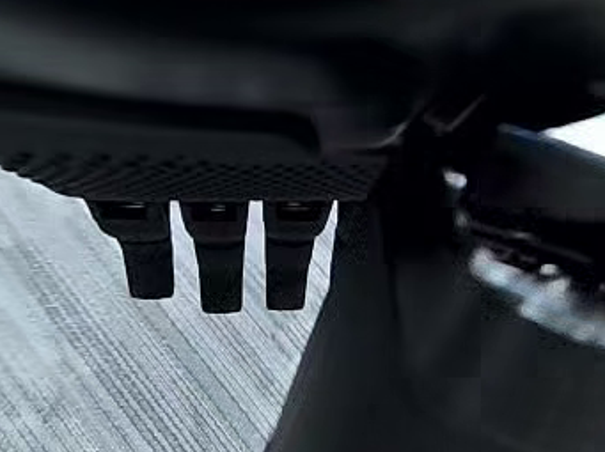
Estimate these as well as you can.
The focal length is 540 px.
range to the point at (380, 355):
68 mm
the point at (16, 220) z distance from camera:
602 mm
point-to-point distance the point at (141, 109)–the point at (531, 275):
47 mm
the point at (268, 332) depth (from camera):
630 mm
